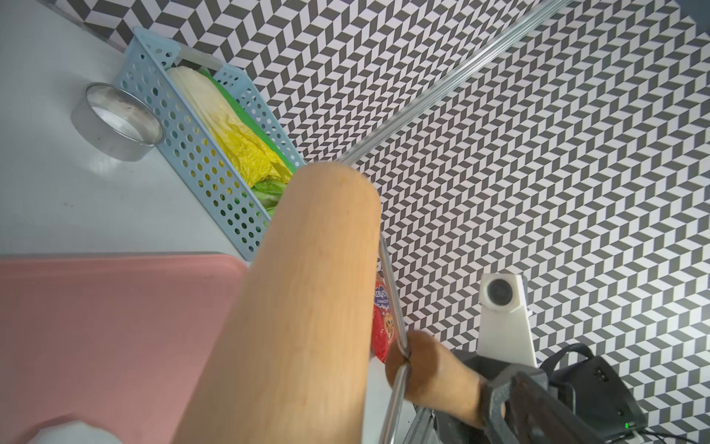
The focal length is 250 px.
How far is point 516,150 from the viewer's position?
0.669 meters

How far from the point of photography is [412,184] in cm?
76.0

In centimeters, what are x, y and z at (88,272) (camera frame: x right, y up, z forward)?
(-26.2, -3.6, 23.3)

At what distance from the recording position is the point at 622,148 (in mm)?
592

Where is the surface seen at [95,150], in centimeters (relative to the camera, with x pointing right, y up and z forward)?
(-31.8, 8.8, 28.9)

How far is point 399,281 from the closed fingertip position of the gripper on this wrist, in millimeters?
669

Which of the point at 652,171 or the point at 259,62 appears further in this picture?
the point at 652,171

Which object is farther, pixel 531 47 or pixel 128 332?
pixel 531 47

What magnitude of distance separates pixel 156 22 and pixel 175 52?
0.254ft

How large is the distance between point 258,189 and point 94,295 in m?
0.217

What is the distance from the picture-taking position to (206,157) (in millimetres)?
342

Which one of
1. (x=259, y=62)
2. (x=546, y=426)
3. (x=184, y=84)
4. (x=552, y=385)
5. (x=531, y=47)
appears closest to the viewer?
(x=546, y=426)

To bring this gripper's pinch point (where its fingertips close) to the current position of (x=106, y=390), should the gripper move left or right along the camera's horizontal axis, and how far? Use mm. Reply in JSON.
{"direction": "left", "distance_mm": 222}

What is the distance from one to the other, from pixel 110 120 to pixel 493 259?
2.558 feet

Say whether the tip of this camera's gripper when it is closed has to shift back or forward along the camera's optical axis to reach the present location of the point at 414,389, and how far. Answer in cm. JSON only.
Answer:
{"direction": "forward", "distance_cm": 2.5}

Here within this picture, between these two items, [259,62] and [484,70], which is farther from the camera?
[484,70]

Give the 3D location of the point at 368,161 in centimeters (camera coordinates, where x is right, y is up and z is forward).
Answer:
(0.2, 21.2, 81.2)

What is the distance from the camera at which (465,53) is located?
674mm

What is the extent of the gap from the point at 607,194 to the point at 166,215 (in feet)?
2.898

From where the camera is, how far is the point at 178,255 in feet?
0.998

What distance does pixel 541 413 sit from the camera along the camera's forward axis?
76mm

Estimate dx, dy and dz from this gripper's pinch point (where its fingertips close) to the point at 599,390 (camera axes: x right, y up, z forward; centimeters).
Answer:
(19.5, -7.5, 11.3)

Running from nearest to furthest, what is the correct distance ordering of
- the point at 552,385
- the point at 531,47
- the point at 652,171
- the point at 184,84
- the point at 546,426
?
the point at 546,426 → the point at 552,385 → the point at 184,84 → the point at 652,171 → the point at 531,47

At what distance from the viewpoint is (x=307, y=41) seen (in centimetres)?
47.1

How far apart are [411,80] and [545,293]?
2.044 ft

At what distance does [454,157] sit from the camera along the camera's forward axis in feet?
2.370

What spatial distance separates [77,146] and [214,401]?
381 millimetres
